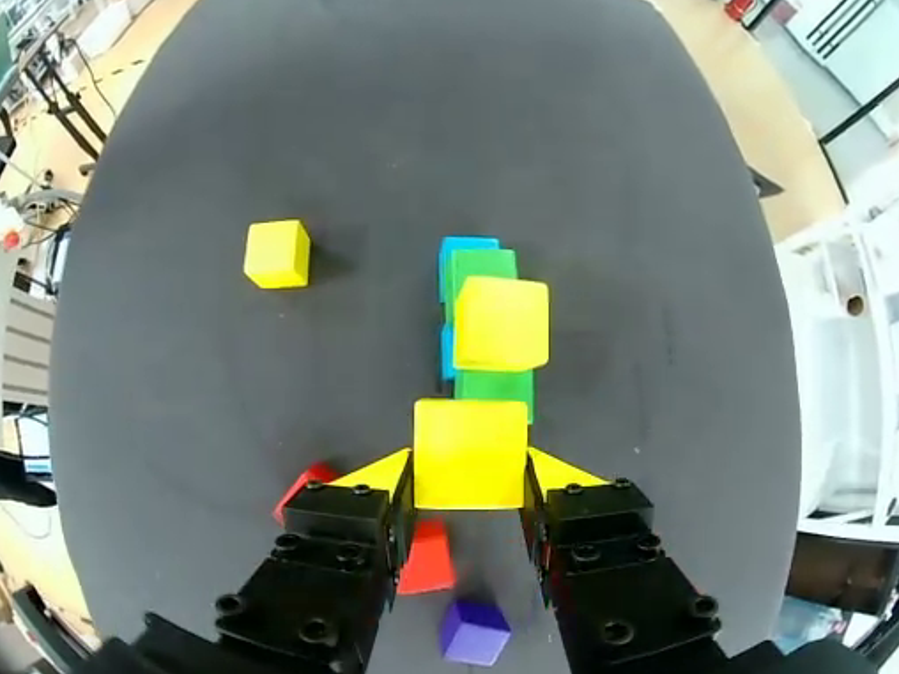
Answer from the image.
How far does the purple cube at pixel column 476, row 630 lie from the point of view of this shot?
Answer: 146 millimeters
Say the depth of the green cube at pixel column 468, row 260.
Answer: 160 millimeters
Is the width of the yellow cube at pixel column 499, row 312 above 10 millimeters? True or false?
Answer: True
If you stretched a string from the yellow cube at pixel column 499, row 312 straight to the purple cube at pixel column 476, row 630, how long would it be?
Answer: 167 millimeters
